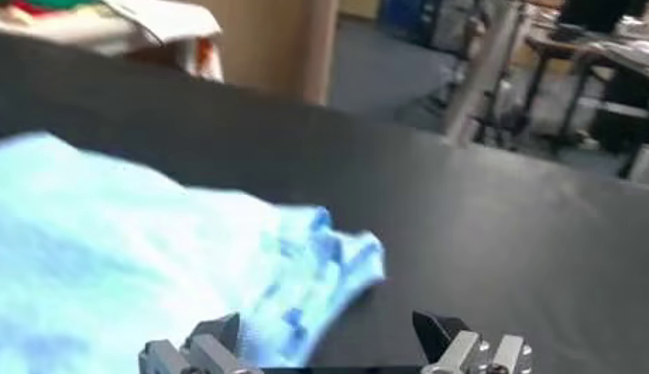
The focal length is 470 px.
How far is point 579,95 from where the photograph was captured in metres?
3.06

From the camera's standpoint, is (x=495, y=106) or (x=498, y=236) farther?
(x=495, y=106)

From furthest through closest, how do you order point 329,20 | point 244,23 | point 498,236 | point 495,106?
1. point 495,106
2. point 244,23
3. point 329,20
4. point 498,236

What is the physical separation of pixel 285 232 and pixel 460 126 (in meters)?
2.35

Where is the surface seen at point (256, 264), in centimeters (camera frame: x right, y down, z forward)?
(-3.9, 4.4, 26.0)

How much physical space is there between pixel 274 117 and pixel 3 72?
33.3cm

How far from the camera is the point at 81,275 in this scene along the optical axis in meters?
0.23

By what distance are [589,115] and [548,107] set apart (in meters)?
0.31

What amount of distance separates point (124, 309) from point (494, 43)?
237.8 centimetres

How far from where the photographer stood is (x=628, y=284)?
33.5cm

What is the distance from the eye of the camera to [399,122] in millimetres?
3264

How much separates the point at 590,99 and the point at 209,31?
3263mm

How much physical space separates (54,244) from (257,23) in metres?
1.79

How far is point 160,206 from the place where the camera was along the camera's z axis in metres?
0.28

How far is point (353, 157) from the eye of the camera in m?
0.46

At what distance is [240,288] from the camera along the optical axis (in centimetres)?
24.4

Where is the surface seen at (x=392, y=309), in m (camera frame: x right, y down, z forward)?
(0.040, 0.072, 0.271)

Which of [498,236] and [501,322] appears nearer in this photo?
[501,322]

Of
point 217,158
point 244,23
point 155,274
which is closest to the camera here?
point 155,274

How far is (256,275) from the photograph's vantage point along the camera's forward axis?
25.4 cm

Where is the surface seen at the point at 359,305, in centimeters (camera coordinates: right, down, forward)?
(2.0, 7.0, 27.2)

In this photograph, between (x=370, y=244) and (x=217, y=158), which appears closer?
(x=370, y=244)

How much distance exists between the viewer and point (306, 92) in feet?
5.89
